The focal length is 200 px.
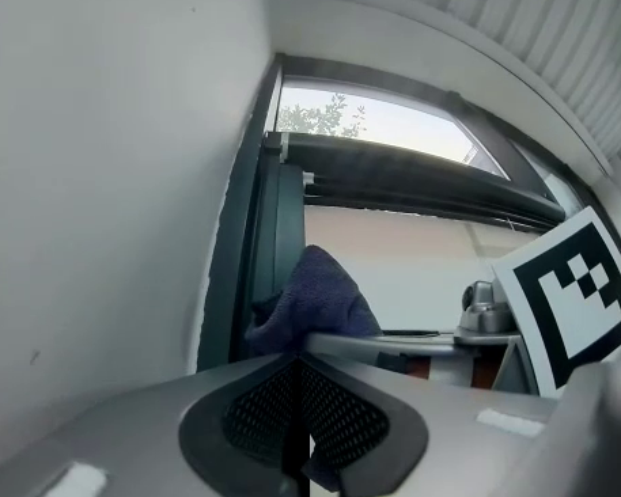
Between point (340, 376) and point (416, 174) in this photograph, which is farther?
point (416, 174)

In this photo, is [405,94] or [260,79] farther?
[405,94]

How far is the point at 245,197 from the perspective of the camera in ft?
0.756

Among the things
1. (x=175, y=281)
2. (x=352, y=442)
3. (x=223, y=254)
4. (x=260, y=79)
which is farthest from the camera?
(x=260, y=79)

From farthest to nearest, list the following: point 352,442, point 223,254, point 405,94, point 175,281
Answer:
point 405,94 → point 223,254 → point 175,281 → point 352,442

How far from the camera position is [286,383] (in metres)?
0.091

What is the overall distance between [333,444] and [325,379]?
0.112 feet

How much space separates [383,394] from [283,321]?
8.3 cm

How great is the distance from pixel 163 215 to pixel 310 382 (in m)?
0.133

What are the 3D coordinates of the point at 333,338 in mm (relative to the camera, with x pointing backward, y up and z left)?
(-122, -57, -15)

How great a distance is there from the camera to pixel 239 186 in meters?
0.240

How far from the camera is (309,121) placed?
822mm

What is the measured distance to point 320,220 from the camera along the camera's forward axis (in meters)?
0.349

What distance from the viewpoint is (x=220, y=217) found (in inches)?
8.38

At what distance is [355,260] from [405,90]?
1073 millimetres

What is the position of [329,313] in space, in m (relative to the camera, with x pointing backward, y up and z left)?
(-0.135, -0.044, -0.013)

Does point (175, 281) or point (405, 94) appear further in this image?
point (405, 94)

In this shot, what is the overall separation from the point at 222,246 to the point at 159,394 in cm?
15.5

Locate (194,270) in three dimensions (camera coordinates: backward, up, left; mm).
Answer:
(-157, -19, 98)

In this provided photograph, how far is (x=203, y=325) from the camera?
153mm

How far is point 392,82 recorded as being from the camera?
0.841m

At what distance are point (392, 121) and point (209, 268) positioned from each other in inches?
42.85

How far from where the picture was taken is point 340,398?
0.073 m
